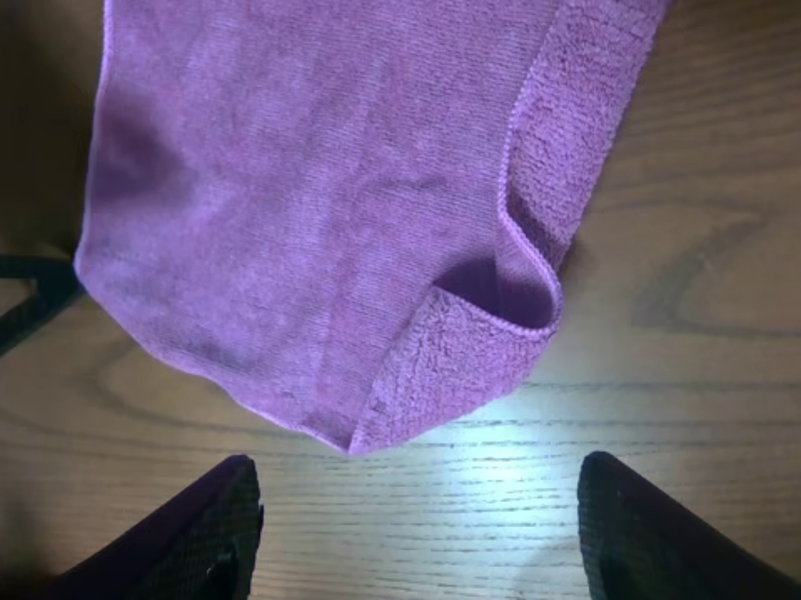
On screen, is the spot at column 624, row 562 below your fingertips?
yes

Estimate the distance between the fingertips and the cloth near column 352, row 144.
approximately 0.193 m

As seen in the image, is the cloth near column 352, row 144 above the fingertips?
yes

